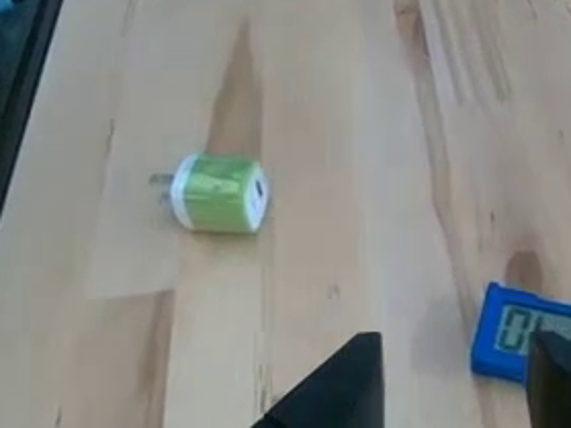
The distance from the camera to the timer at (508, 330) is 248 mm.
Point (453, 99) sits 343 mm from the camera.
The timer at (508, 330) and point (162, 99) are 235 mm apart.
